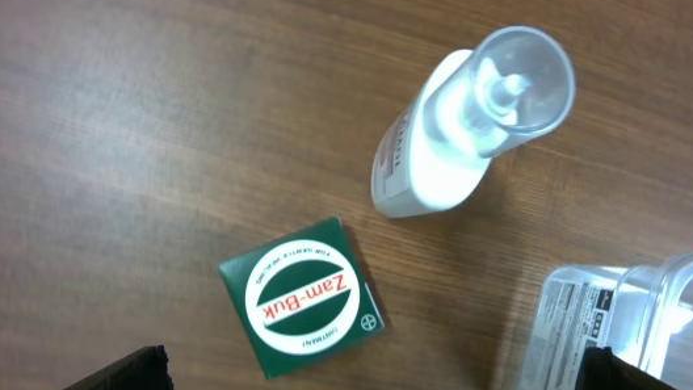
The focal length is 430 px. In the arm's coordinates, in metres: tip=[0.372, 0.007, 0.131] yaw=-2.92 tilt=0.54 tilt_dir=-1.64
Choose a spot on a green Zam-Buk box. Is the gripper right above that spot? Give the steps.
Green Zam-Buk box: pixel (298, 288)
Where the gripper would land: (334, 299)
Gap right in the image ≈ -0.018 m
Gap up in the image ≈ 0.005 m
Image right, in the arm's axes = (cos(yaw), sin(yaw)) = (cos(-2.92), sin(-2.92)) = (-0.976, -0.220)
Image up, in the arm's axes = (-sin(yaw), cos(yaw)) = (0.220, -0.976)
Move = gap right × image right + gap up × image up = -0.018 × (-0.976, -0.220) + 0.005 × (0.220, -0.976) = (0.019, -0.001) m
New position = tip + move = (0.372, 0.007) + (0.019, -0.001) = (0.391, 0.006) m
Length of the move = √(0.019² + (-0.001)²) = 0.019 m
Lined up (within 0.02 m)? 0.019 < 0.02, so yes
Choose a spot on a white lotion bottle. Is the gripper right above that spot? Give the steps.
White lotion bottle: pixel (494, 100)
Where the gripper would land: (334, 299)
Gap right in the image ≈ 0.036 m
Gap up in the image ≈ 0.068 m
Image right, in the arm's axes = (cos(yaw), sin(yaw)) = (cos(-2.92), sin(-2.92)) = (-0.976, -0.220)
Image up, in the arm's axes = (-sin(yaw), cos(yaw)) = (0.220, -0.976)
Move = gap right × image right + gap up × image up = 0.036 × (-0.976, -0.220) + 0.068 × (0.220, -0.976) = (-0.020, -0.074) m
New position = tip + move = (0.372, 0.007) + (-0.020, -0.074) = (0.352, -0.067) m
Length of the move = √((-0.020)² + (-0.074)²) = 0.077 m
Lined up (within 0.02 m)? 0.077 ≥ 0.02, so no
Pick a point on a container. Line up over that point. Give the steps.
Container: pixel (692, 317)
Where the gripper would land: (334, 299)
Gap right in the image ≈ 0.238 m
Gap up in the image ≈ -0.019 m
Image right, in the arm's axes = (cos(yaw), sin(yaw)) = (cos(-2.92), sin(-2.92)) = (-0.976, -0.220)
Image up, in the arm's axes = (-sin(yaw), cos(yaw)) = (0.220, -0.976)
Move = gap right × image right + gap up × image up = 0.238 × (-0.976, -0.220) + (-0.019) × (0.220, -0.976) = (-0.236, -0.034) m
New position = tip + move = (0.372, 0.007) + (-0.236, -0.034) = (0.136, -0.027) m
Length of the move = √((-0.236)² + (-0.034)²) = 0.238 m
Already lined up (within 0.02 m)? 0.238 ≥ 0.02, so no
